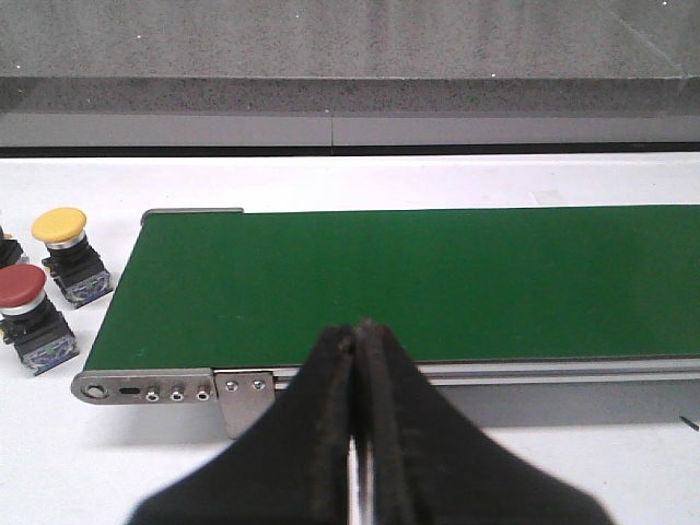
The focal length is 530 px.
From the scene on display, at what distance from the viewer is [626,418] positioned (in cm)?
37.0

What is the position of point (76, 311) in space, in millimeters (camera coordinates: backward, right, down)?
(-436, -222, 59)

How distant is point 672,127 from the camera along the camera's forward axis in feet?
2.026

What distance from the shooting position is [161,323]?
33.8 centimetres

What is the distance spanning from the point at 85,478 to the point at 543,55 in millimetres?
588

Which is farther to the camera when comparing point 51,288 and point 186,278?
point 51,288

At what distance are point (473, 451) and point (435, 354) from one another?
25.9cm

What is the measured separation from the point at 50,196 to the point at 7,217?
0.045 metres

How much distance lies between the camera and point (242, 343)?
0.327m

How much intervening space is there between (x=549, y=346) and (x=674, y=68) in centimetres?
42.5

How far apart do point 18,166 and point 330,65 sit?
36.1cm

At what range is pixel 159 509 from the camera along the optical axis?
57mm

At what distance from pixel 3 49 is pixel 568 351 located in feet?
2.130

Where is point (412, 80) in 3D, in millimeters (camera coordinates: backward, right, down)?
(-562, 65, -165)

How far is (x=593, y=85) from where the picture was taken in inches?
22.44

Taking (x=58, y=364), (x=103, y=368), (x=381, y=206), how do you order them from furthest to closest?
(x=381, y=206), (x=58, y=364), (x=103, y=368)

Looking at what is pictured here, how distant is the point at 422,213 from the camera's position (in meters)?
0.428

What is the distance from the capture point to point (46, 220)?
40.6 centimetres

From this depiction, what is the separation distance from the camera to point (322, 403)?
83 millimetres

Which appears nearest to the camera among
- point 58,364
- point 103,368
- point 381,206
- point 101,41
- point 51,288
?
point 103,368

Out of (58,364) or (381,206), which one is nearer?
(58,364)

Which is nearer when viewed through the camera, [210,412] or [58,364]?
[210,412]

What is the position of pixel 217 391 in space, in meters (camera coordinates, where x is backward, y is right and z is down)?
(-0.317, -0.079, 0.090)
